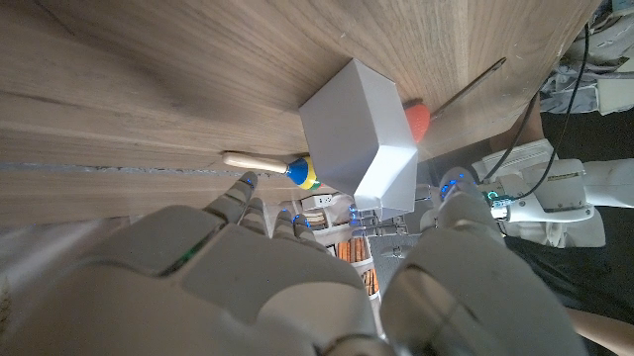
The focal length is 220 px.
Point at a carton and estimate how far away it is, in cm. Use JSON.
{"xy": [358, 129], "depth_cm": 18.5}
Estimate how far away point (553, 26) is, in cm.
21.8
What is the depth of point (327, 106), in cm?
20.8
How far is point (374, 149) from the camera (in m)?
0.176
